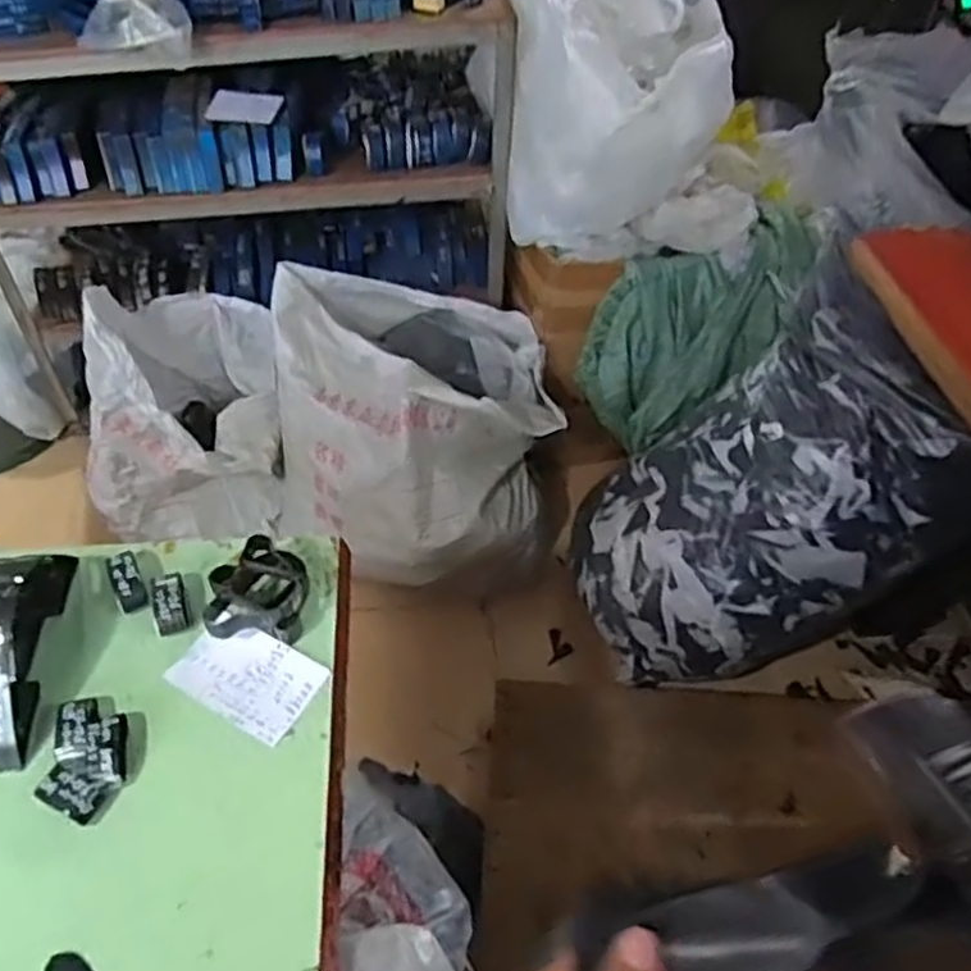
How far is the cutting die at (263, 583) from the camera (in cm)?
91.3
